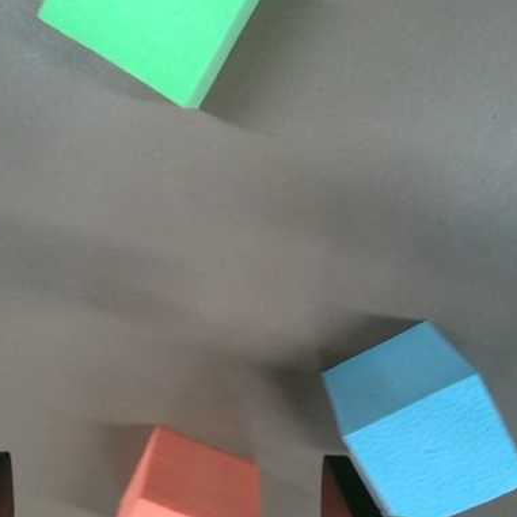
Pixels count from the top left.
From the camera's perspective on the wrist, up or down to point at the orange block seen at (183, 516)?
down
How far in the gripper's pointing direction does the orange block seen at (183, 516) lie beyond the fingertips? Report lengths in cm. Digits only.
7.5
what's the side-to-side gap from the fingers to the orange block seen at (183, 516)
Report lengths in cm. Digits only. Use signs: + is right.
0.3
